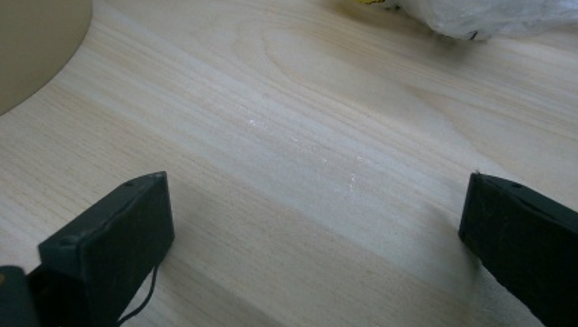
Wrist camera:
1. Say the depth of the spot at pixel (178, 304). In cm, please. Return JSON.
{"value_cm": 8.8}
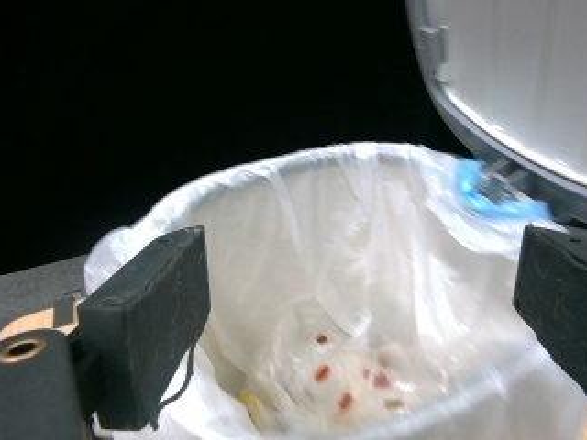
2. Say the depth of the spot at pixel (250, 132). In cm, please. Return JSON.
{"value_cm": 103.7}
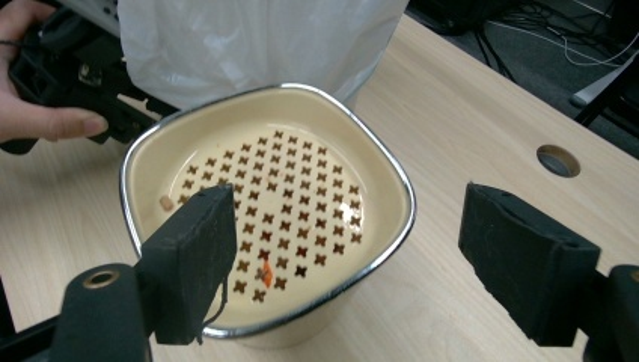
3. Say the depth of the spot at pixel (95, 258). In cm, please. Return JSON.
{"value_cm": 27.6}
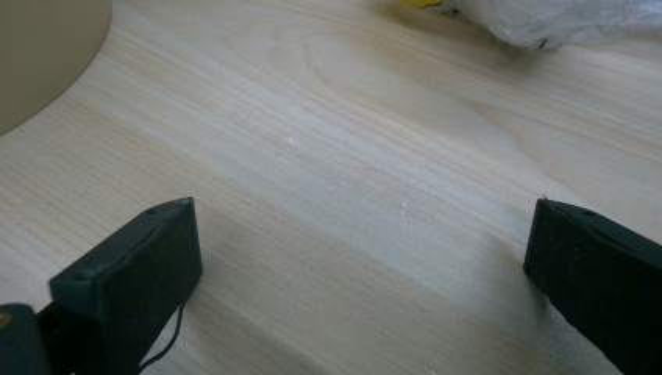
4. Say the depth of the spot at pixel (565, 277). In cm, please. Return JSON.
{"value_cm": 7.3}
